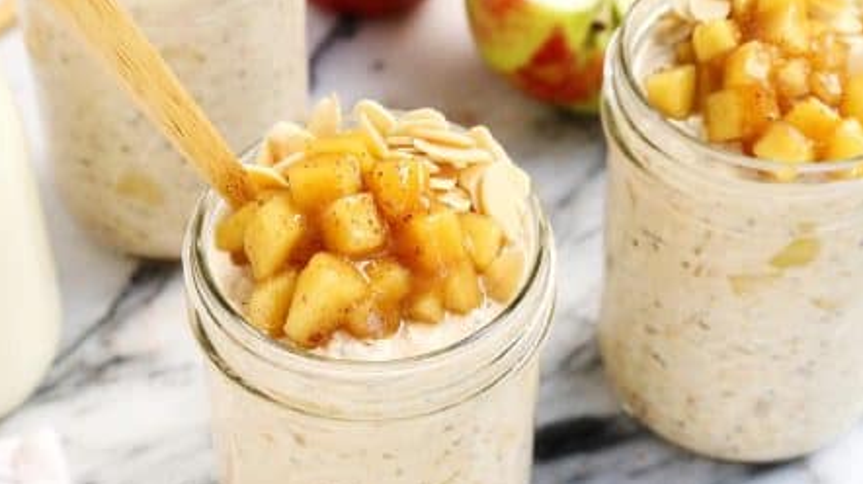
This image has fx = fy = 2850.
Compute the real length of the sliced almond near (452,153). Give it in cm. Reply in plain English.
The true length of the sliced almond near (452,153), not its pixel size, is 1.7 cm.
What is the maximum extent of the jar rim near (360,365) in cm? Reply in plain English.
The maximum extent of the jar rim near (360,365) is roughly 7.2 cm.
